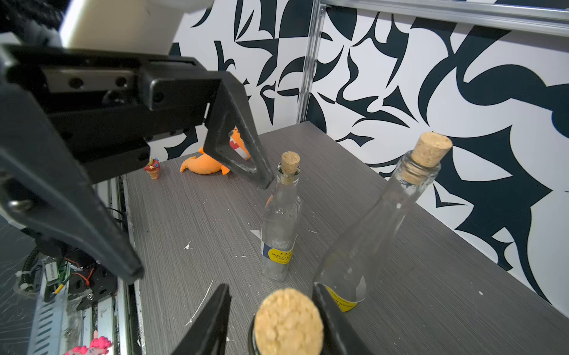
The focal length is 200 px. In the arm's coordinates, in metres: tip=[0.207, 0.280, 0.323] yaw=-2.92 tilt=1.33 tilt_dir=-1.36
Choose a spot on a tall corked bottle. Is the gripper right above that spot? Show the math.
Tall corked bottle: pixel (354, 258)
Going straight down, the gripper lands: below the image
Error right in the image ≈ 0.098 m
Error up in the image ≈ 0.085 m
Image right, in the arm's axes = (cos(yaw), sin(yaw)) = (cos(-2.92), sin(-2.92)) = (-0.976, -0.220)
Image up, in the arm's axes = (-sin(yaw), cos(yaw)) = (0.220, -0.976)
Move = error right · image right + error up · image up = 0.098 · (-0.976, -0.220) + 0.085 · (0.220, -0.976) = (-0.077, -0.105) m
Target = tip + move = (0.207, 0.280) + (-0.077, -0.105) = (0.130, 0.175) m
Length of the move = √((-0.077)² + (-0.105)²) = 0.130 m
Lined up (within 0.02 m)? 0.130 ≥ 0.02, so no
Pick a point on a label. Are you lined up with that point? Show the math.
Label: pixel (281, 256)
Going straight down, the gripper lands: below the image
Error right in the image ≈ 0.019 m
Error up in the image ≈ 0.130 m
Image right, in the arm's axes = (cos(yaw), sin(yaw)) = (cos(-2.92), sin(-2.92)) = (-0.976, -0.220)
Image up, in the arm's axes = (-sin(yaw), cos(yaw)) = (0.220, -0.976)
Move = error right · image right + error up · image up = 0.019 · (-0.976, -0.220) + 0.130 · (0.220, -0.976) = (0.010, -0.131) m
Target = tip + move = (0.207, 0.280) + (0.010, -0.131) = (0.217, 0.149) m
Length of the move = √(0.010² + (-0.131)²) = 0.131 m
Lined up (within 0.02 m)? 0.131 ≥ 0.02, so no
